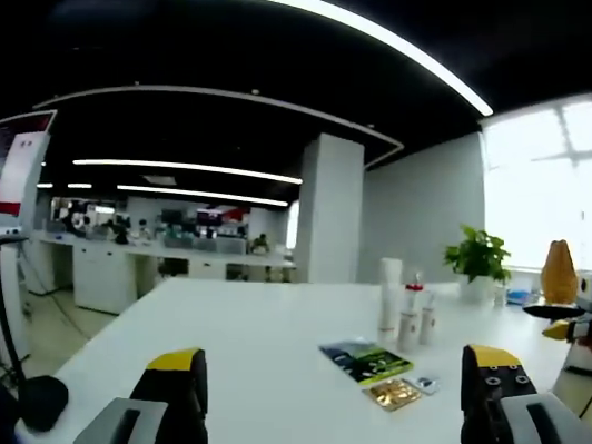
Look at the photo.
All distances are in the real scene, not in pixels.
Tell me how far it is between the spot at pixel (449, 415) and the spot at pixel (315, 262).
About 2838 millimeters apart.

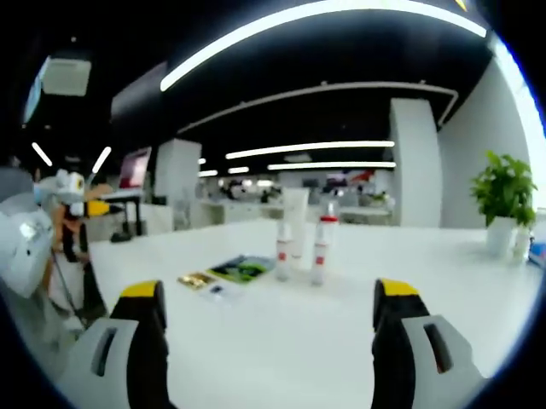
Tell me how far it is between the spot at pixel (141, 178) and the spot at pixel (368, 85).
About 2885 millimeters apart.

